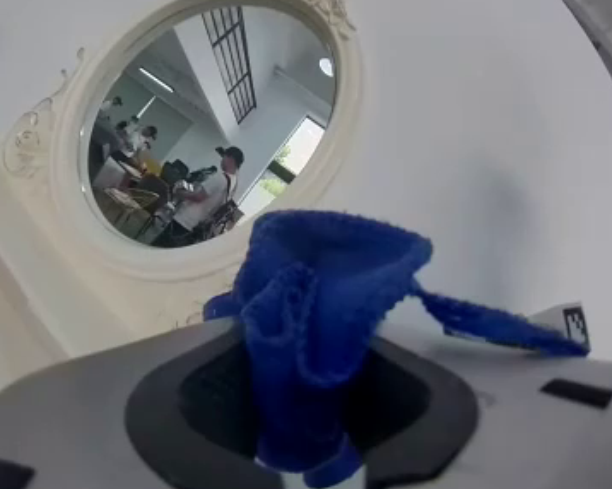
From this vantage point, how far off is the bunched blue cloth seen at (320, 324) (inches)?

About 3.5 inches.

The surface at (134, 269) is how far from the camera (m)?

About 0.369 metres.

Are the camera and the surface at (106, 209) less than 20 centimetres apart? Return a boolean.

False

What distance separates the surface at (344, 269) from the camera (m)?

About 0.093 metres.

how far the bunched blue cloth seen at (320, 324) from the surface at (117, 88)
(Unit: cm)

About 60.4 centimetres.

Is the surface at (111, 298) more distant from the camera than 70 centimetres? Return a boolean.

False

